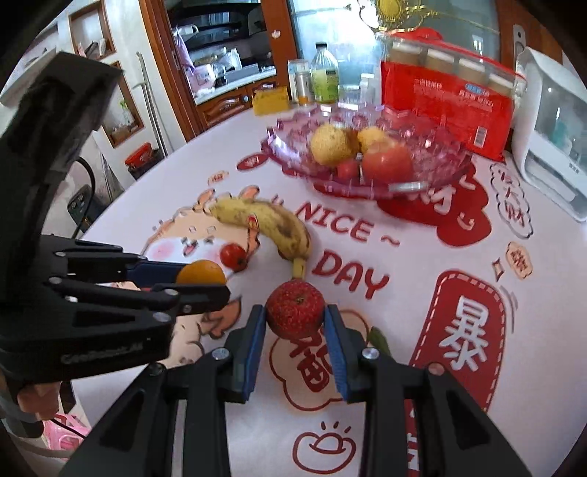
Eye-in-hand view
<question>Not the length, the width: how wide is the speckled dark-red apple?</question>
<answer>3.1cm</answer>
<question>Determine the physical width of the red tomato.</question>
<answer>3.1cm</answer>
<question>Out of the red tomato and the red box, which is closer in?</question>
<answer>the red tomato</answer>
<question>Which one is more distant from the lens: the brown-spotted yellow banana or the speckled dark-red apple?</question>
<answer>the brown-spotted yellow banana</answer>
